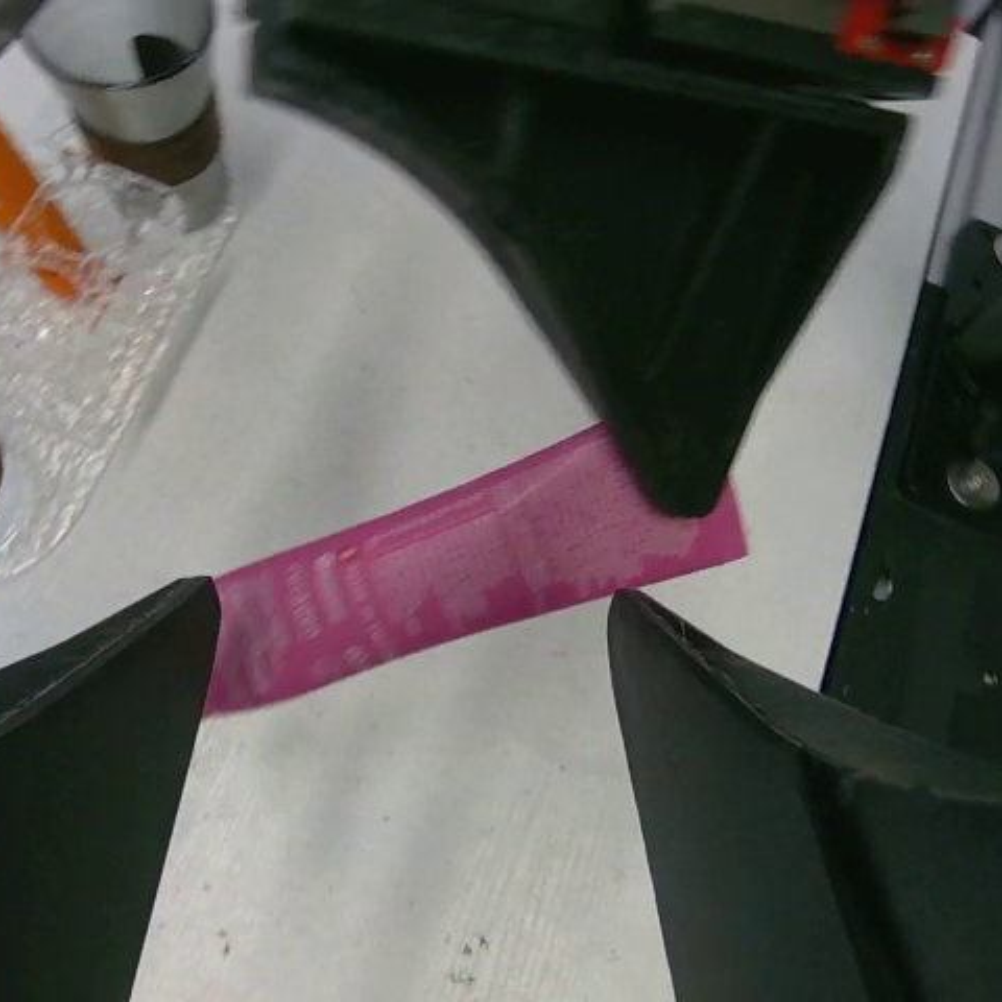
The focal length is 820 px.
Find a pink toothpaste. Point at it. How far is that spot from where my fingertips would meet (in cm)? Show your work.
Where the fingertips would meet: pixel (408, 605), depth ≈ 14.9 cm
Pink toothpaste: pixel (554, 531), depth ≈ 17.2 cm
Ahead = object depth - fingertip depth = 17.2 - 14.9 = 2.3 cm
Right of the fingertips ≈ 3.0 cm
Down from the fingertips ≈ -1.3 cm
Straight-line distance = √(ahead² + right² + down²) = √(2.3² + 3.0² + (-1.3)²) = 4.0 cm
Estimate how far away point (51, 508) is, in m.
0.389
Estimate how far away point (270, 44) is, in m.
0.106
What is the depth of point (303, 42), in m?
0.108
